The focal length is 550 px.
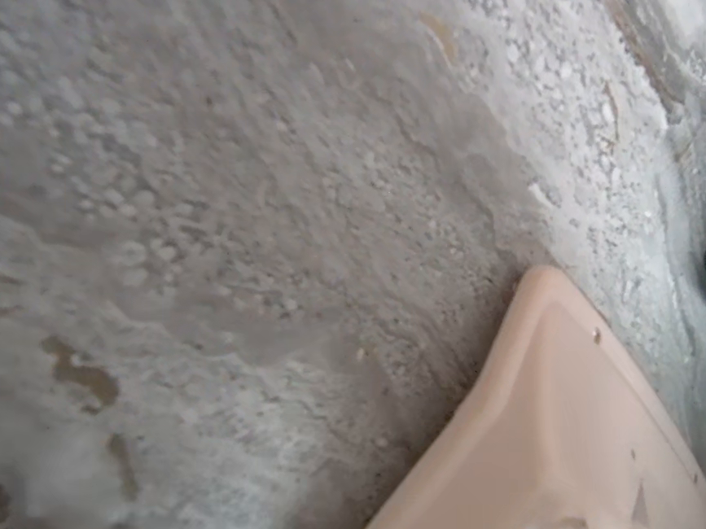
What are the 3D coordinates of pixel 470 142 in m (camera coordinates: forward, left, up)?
(0.110, -0.024, 0.023)

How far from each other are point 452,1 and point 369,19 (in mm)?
18

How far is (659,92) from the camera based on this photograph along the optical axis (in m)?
0.132

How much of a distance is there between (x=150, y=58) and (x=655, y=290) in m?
0.128

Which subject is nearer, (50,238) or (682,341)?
(50,238)

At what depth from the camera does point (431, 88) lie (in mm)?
105

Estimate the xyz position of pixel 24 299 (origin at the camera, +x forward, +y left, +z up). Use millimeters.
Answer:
(85, 41, -5)

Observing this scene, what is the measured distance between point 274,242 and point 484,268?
44mm

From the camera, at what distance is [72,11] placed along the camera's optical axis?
0.084 meters

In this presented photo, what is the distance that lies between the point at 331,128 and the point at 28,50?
3.9 cm

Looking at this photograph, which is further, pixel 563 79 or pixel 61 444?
pixel 563 79

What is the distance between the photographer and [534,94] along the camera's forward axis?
11.5 centimetres

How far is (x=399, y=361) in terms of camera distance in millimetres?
109

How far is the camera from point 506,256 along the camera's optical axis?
0.384 ft

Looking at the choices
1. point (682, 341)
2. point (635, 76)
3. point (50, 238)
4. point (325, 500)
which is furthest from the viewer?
point (682, 341)

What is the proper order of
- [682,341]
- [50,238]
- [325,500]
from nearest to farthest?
1. [50,238]
2. [325,500]
3. [682,341]

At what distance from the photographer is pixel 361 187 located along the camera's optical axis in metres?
0.102

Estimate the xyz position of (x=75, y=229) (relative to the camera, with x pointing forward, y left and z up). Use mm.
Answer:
(87, 36, 4)

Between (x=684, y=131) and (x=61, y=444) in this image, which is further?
(x=684, y=131)

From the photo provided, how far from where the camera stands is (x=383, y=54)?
101 mm

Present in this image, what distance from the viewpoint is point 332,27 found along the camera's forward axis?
9.7 centimetres

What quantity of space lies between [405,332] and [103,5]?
0.065 m
